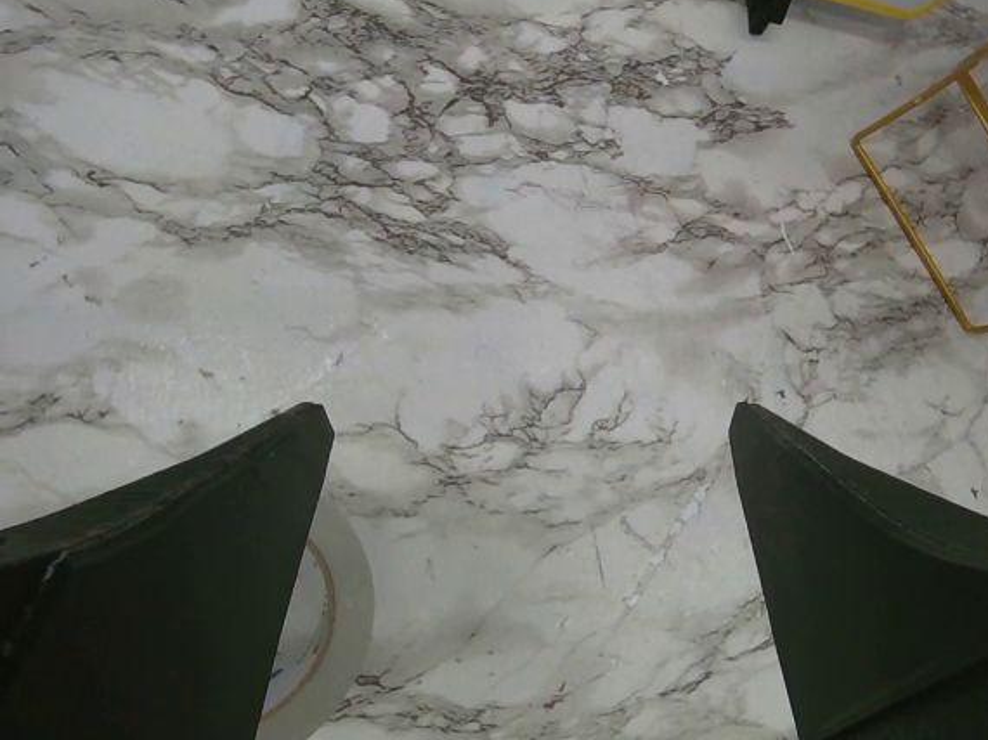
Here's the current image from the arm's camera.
I want to know the distance between the gripper fingertips and the tape roll. Write numbers in words.
sixteen centimetres
Tell me if the tool tip is pointed at the marble with no more than 5 centimetres of miss. Answer yes or no.
no
